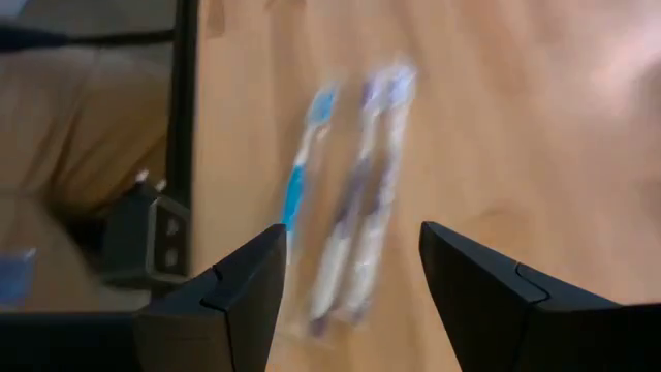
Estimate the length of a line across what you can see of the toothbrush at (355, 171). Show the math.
Real size ≈ 19.4 cm
Edges: (315, 334), (380, 74)
Size in pixels = √((380 - 315)² + (334 - 74)²) = 268 px
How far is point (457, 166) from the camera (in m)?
0.24
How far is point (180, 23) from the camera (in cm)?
28.8
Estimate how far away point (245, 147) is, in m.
0.24
